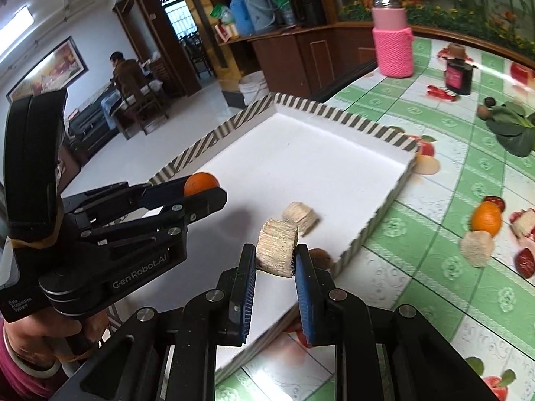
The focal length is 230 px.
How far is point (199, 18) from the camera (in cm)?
159.2
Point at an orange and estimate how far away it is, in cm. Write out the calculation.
Location: (201, 182)
Edge pixels: (183, 187), (215, 177)
Apparent span = √((215 − 183)² + (187 − 177)²) = 34 px
Real span ≈ 2.7 cm
Distance = focal length × real span / apparent span = 230 × 2.7 / 34 = 18.3 cm
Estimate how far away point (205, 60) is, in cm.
349.2
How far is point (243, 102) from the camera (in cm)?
212.0
